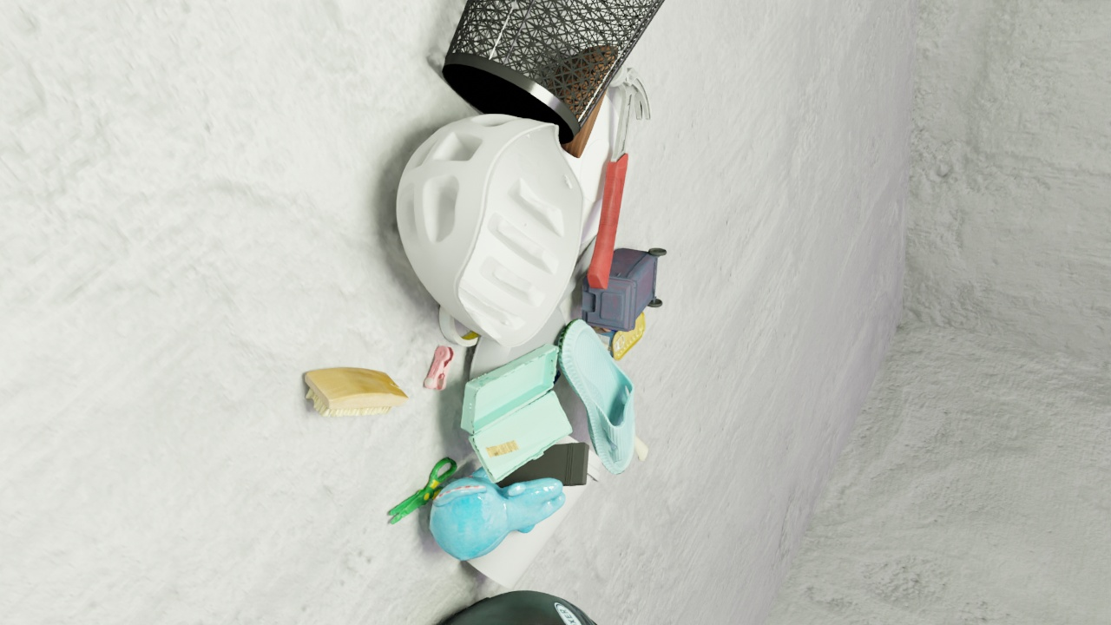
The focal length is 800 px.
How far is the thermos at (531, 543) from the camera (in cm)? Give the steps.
Edge pixels: (584, 442), (480, 573)
Physical size across the line of sight ≈ 24.3 cm
Size in pixels = √((584 − 480)² + (573 − 442)²) = 167 px
Depth = focal length × physical size / size in pixels = 800 × 24.3 / 167 = 116.4 cm
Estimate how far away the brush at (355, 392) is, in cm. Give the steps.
Edge pixels: (305, 397), (405, 393)
Physical size across the line of sight ≈ 10.8 cm
Size in pixels = √((405 − 305)² + (397 − 393)²) = 100 px
Depth = focal length × physical size / size in pixels = 800 × 10.8 / 100 = 86.4 cm
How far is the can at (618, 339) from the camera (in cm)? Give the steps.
Edge pixels: (597, 333), (645, 314)
Physical size across the line of sight ≈ 8.5 cm
Size in pixels = √((645 − 597)² + (333 − 314)²) = 52 px
Depth = focal length × physical size / size in pixels = 800 × 8.5 / 52 = 130.8 cm
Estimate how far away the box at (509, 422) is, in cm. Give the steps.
Edge pixels: (460, 421), (556, 372)
Physical size across the line of sight ≈ 14.1 cm
Size in pixels = √((556 − 460)² + (421 − 372)²) = 108 px
Depth = focal length × physical size / size in pixels = 800 × 14.1 / 108 = 104.4 cm
